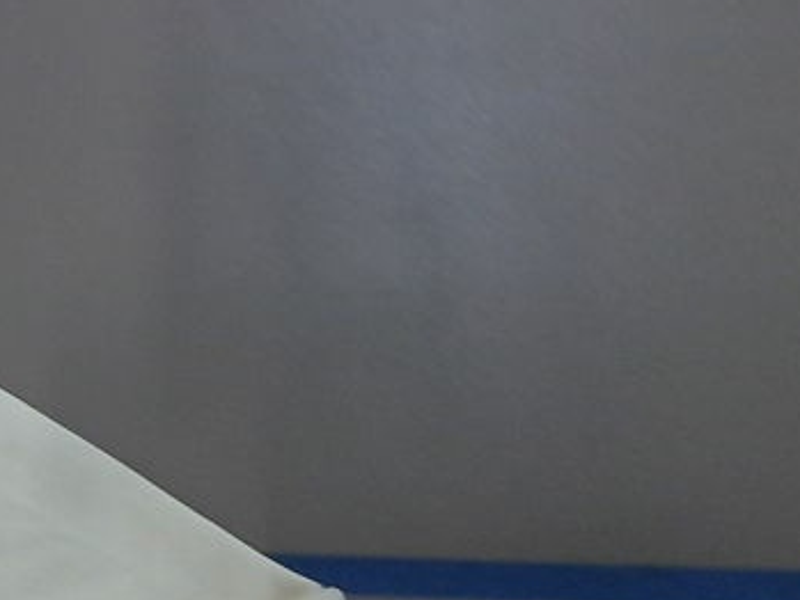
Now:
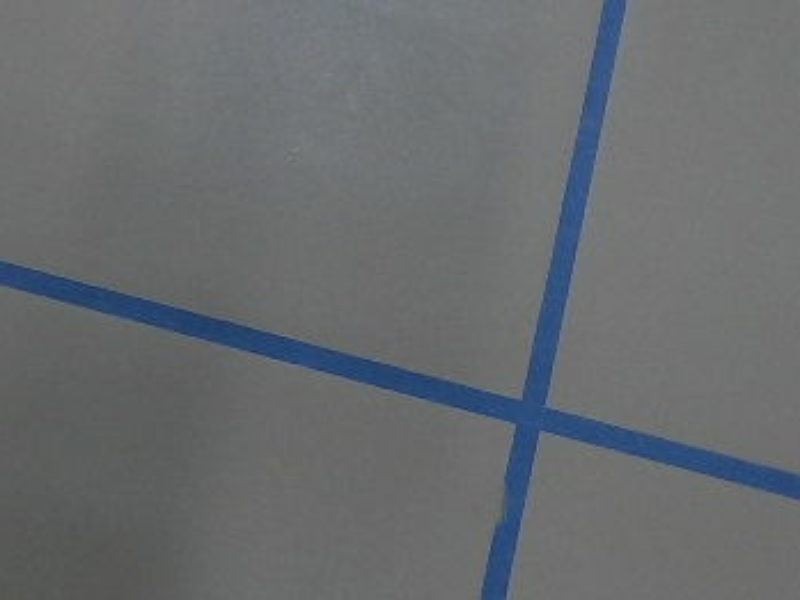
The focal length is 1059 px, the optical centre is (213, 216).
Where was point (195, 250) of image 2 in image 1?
[737, 450]
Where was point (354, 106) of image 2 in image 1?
out of view
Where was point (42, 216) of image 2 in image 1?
[471, 456]
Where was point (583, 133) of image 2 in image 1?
out of view
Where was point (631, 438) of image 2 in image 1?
out of view
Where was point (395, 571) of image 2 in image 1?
out of view
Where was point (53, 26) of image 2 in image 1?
[388, 171]
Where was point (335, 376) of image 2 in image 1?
out of view
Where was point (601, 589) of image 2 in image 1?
out of view
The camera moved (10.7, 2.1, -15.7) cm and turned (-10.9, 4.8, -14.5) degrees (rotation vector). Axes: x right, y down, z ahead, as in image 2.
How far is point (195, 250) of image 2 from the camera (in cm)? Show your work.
Match in image 1: (737, 450)
Lens distortion: small
Corrected for the turn = (737, 450) rotated by (10.9, -4.8, 14.5) degrees = (572, 346)
Disparity in x = 572 − 195 = 377 px
Pixels from centre = 572 − 213 = 359 px
Depth = (focal length × move right − pixels from centre × move ahead) ÷ disparity = (1059 × 10.7 − 359 × (-15.7)) ÷ 377 = (11331.3 − (-5636.3)) ÷ 377 = 16967.6 ÷ 377 = 45.0 cm
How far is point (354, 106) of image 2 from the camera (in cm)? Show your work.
Match in image 1: out of view, so can't triangulate
Estimated depth ≈ 46.4 cm
